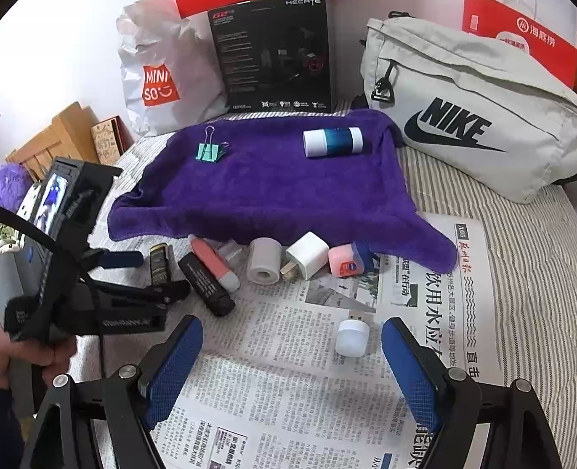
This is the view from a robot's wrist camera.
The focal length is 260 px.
Measured from the camera, the point at (378, 187) is 28.4 cm away.
Between the black box seen at (272, 54) and the small white USB light seen at (352, 335), the one more in the foreground is the small white USB light.
Of the pair the towel seen at (270, 190) and the plug seen at (307, 254), the one farther out is the towel.
The grey Nike bag seen at (476, 118) appears at a camera distance of 23.5 cm.
The 3D distance between the grey Nike bag seen at (476, 118) and the pink jar seen at (341, 260) comes to 25.5 cm.
The picture puts the pink jar seen at (341, 260) at a depth of 20.2 cm.
